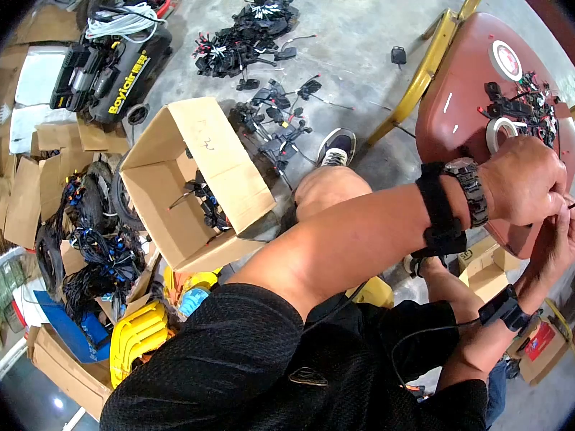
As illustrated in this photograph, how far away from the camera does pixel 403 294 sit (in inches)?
31.06

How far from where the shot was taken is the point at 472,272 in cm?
65.5

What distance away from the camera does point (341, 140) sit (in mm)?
626

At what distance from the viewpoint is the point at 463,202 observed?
14.0 cm

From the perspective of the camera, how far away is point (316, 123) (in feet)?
2.23

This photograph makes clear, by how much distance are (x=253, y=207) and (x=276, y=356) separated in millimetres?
442

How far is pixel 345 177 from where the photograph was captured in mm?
270

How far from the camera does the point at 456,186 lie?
0.15 metres

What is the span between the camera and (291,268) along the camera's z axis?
0.20 metres

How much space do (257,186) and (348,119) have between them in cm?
37.6

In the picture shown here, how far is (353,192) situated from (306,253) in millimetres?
102

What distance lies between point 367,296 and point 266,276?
394 millimetres

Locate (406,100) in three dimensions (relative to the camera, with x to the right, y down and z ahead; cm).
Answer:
(19.8, -19.4, 29.5)

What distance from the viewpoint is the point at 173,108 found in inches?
18.70

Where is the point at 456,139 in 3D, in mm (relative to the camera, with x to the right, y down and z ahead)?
(220, -101, 213)

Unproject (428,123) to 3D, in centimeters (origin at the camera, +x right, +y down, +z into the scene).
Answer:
(19.2, -12.8, 23.8)

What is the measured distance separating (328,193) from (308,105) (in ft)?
1.72
